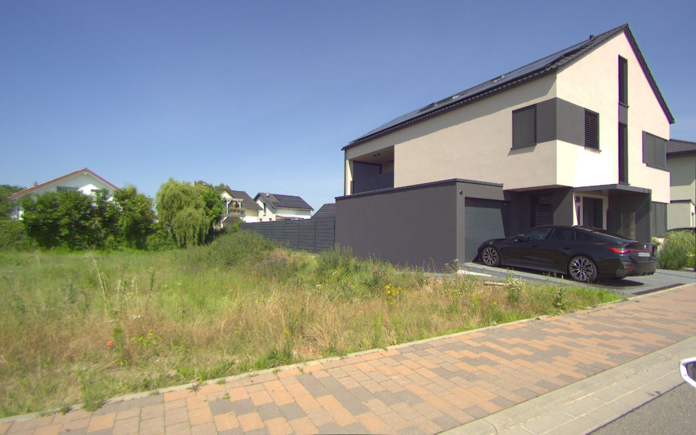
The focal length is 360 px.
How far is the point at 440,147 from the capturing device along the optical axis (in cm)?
1600

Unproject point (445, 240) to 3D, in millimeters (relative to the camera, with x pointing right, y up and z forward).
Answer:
(3255, -664, 12277)

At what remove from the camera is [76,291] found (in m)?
12.8

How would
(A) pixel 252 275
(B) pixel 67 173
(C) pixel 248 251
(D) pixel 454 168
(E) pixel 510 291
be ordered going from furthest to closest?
(B) pixel 67 173 → (C) pixel 248 251 → (A) pixel 252 275 → (D) pixel 454 168 → (E) pixel 510 291

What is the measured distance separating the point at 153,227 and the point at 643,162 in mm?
37796

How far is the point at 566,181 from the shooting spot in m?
12.1

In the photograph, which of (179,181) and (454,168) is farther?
(179,181)

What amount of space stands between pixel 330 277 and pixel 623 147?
13.0 meters

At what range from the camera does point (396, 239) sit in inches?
573

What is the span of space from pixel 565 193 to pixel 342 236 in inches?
390

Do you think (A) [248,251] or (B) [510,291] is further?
(A) [248,251]

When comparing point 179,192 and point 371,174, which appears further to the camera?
point 179,192

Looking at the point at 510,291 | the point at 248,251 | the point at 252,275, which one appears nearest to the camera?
the point at 510,291

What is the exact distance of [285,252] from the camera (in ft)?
73.2

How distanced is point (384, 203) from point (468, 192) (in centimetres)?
391

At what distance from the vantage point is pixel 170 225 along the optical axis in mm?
36328

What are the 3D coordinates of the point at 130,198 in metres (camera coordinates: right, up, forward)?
(-20.67, 2.00, 33.53)

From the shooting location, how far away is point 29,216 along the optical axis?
28.8 metres

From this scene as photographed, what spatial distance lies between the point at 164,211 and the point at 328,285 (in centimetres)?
2750

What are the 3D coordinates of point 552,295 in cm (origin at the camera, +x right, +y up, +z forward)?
(363, -130, 641)

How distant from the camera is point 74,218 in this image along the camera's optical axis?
30.5 metres

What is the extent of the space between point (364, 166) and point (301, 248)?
6.64m

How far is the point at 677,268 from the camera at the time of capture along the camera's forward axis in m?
12.1
